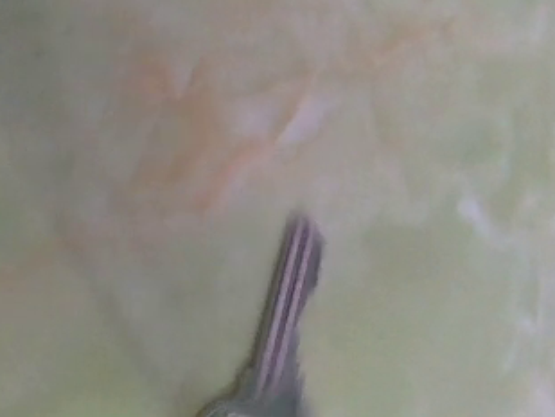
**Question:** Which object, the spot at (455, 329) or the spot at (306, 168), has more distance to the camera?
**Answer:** Of the spot at (455, 329) and the spot at (306, 168), the more remote from the camera is the spot at (455, 329).

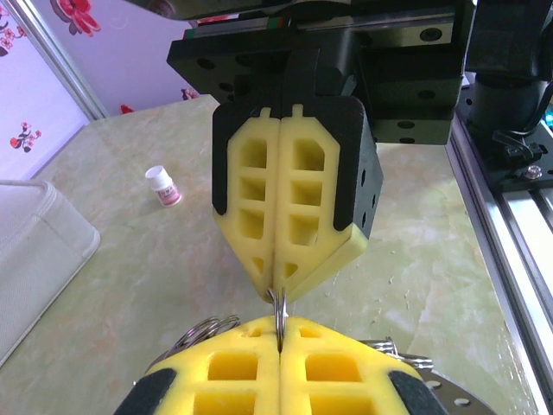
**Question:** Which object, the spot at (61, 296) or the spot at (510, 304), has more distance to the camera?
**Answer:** Of the spot at (61, 296) and the spot at (510, 304), the more remote from the camera is the spot at (61, 296).

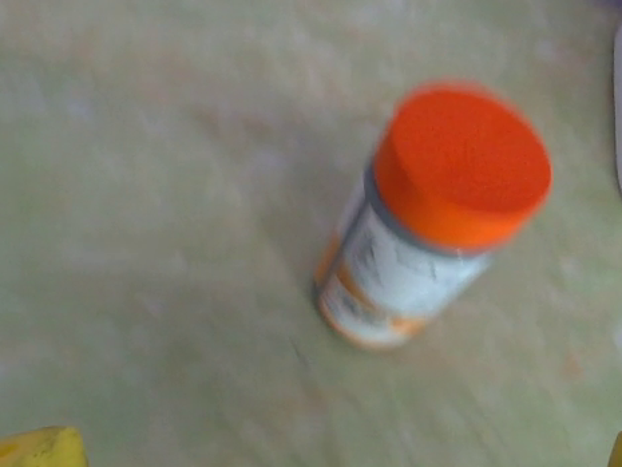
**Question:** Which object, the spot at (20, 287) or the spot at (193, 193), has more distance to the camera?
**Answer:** Of the spot at (20, 287) and the spot at (193, 193), the more remote from the camera is the spot at (193, 193).

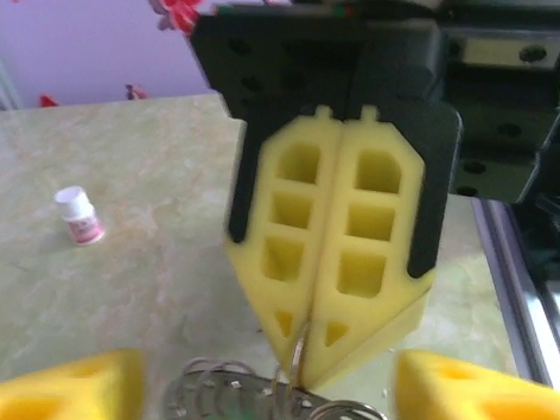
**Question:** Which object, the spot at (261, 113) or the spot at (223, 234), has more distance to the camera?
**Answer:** Of the spot at (261, 113) and the spot at (223, 234), the more remote from the camera is the spot at (223, 234).

